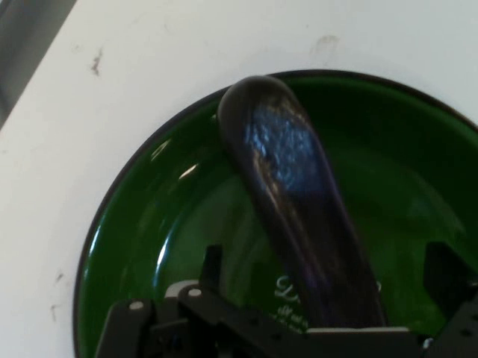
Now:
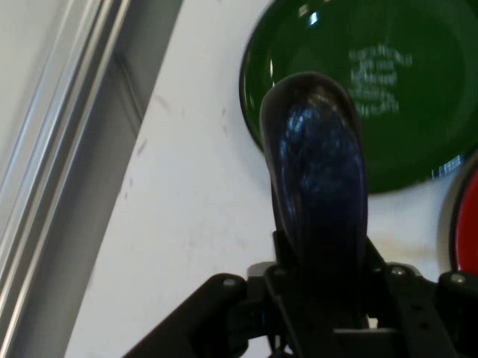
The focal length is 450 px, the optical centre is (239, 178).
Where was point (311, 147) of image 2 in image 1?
moved
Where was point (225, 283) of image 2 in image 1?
on the gripper
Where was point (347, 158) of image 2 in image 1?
moved
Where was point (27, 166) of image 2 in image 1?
out of view
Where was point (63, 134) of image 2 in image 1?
out of view
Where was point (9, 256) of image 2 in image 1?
out of view
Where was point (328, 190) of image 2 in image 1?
moved
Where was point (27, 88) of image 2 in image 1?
out of view
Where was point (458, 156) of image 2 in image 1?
out of view
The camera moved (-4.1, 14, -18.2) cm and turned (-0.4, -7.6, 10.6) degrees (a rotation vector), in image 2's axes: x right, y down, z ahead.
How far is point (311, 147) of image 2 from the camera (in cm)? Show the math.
Match in image 1: it moved, so can't triangulate
Depth by eye ≈ 14.5 cm
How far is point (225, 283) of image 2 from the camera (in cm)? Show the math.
Match in image 1: it moves with the camera, so can't triangulate
Depth by eye ≈ 13.6 cm
